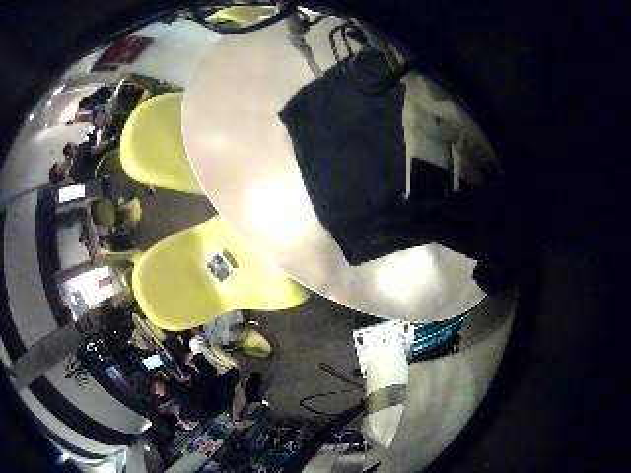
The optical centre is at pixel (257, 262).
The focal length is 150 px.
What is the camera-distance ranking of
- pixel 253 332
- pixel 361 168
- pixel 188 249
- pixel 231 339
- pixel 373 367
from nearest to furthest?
pixel 361 168 < pixel 373 367 < pixel 188 249 < pixel 231 339 < pixel 253 332

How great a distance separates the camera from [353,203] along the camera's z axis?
14.6cm

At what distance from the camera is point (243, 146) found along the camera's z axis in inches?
7.96

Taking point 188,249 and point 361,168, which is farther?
point 188,249

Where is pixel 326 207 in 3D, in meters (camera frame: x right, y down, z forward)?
(0.083, -0.065, 0.161)

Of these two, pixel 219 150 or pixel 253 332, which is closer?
pixel 219 150

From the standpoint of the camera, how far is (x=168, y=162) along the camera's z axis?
0.342 m

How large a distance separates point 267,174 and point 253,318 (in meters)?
1.404

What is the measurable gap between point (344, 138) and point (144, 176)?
47.6 cm

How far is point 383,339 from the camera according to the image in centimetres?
22.1

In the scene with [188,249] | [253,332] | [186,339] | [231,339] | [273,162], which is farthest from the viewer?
[186,339]

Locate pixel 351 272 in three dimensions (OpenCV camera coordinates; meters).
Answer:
(0.136, 0.015, 0.189)

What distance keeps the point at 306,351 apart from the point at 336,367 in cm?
35.4

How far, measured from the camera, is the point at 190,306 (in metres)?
0.665

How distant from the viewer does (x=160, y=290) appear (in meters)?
0.585

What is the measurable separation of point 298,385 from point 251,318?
110.9cm

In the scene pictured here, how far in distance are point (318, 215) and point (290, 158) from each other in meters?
0.091

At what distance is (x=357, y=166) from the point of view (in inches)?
5.06

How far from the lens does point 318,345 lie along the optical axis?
1.174 m

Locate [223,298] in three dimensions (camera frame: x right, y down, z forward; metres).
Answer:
(-0.186, 0.203, 0.796)

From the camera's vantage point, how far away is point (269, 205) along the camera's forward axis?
218mm

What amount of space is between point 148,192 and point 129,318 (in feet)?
8.607
